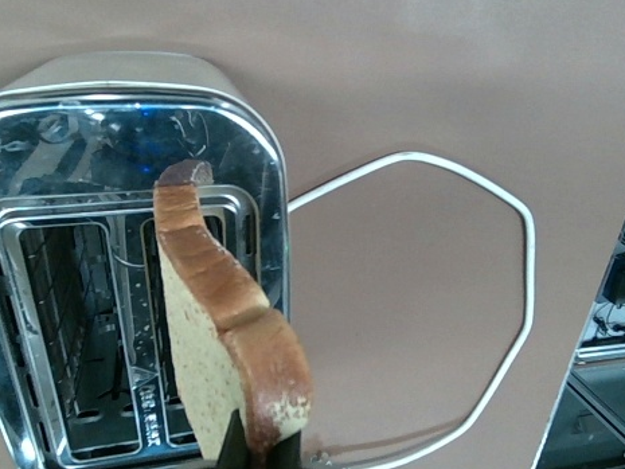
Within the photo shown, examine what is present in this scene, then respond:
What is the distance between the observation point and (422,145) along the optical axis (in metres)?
0.457

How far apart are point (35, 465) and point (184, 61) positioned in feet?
0.828

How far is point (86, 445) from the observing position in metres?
0.280

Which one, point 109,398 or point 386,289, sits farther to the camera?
point 386,289

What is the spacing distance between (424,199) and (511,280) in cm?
14.9

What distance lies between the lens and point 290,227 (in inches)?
17.91

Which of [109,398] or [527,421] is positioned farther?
[527,421]

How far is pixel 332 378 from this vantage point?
0.536m

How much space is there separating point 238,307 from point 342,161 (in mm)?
317

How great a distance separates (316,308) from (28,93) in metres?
0.337

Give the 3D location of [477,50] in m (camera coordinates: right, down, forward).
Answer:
(0.137, -0.152, 0.436)

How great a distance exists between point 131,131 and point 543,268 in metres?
0.471

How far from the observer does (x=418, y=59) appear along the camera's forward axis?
0.426 metres

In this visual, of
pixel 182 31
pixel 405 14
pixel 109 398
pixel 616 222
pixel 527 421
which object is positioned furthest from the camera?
pixel 527 421

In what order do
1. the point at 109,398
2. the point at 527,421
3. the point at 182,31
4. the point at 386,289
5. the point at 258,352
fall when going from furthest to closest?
the point at 527,421
the point at 386,289
the point at 182,31
the point at 109,398
the point at 258,352

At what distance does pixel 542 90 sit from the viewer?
1.533 feet

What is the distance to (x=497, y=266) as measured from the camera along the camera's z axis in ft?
1.754

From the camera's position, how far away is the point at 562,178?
0.512 m

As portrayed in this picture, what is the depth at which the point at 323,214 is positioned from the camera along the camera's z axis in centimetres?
45.7

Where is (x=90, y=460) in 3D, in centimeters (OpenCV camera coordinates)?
(-12.3, 12.5, 28.0)

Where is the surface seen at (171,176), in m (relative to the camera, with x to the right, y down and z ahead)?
(-0.052, -0.021, 0.193)

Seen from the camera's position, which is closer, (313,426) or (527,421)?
(313,426)

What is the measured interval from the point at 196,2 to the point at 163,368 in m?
0.253
